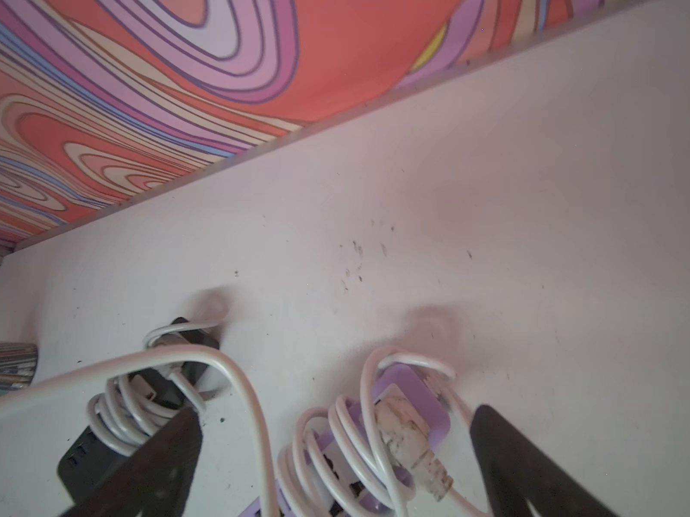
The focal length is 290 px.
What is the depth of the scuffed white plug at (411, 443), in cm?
15.5
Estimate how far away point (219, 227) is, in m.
0.386
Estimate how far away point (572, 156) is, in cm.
23.7
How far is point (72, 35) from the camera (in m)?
0.303
